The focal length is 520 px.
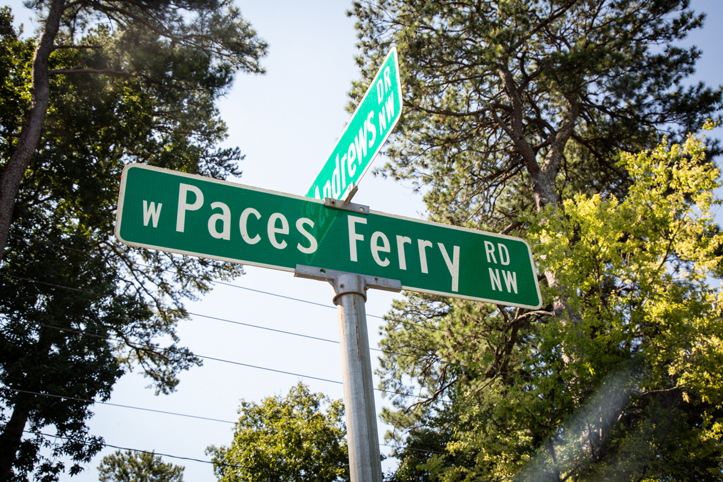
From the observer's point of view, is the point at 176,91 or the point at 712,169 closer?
the point at 712,169

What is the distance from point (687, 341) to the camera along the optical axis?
24.3 feet

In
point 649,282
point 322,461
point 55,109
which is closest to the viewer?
point 649,282

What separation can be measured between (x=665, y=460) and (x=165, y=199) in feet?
29.9

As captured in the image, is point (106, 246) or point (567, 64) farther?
point (106, 246)

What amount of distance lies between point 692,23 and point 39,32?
19.1m

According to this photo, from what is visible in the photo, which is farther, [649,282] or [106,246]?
[106,246]

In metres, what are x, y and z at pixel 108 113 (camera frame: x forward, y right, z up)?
(15.97, -7.78, 3.91)

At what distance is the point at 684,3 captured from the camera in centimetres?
1235

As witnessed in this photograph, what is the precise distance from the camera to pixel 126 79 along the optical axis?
1658 centimetres

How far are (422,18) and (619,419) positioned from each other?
33.4 ft

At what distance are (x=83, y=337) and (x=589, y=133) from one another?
1466 centimetres

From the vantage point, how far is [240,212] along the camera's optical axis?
2.22 meters

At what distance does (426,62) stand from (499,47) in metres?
1.95

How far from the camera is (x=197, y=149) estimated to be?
17141 millimetres

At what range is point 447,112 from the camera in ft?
43.5

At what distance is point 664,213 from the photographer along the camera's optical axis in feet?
26.0

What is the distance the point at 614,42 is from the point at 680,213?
6140mm

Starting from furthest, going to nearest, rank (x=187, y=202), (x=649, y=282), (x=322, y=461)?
(x=322, y=461)
(x=649, y=282)
(x=187, y=202)

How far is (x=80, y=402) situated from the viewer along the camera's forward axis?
1291 cm

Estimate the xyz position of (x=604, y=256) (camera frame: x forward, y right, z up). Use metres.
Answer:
(7.86, 3.67, -0.23)

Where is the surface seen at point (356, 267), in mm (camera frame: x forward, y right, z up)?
(2203, -19, -111)

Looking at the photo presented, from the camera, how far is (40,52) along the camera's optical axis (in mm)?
13641
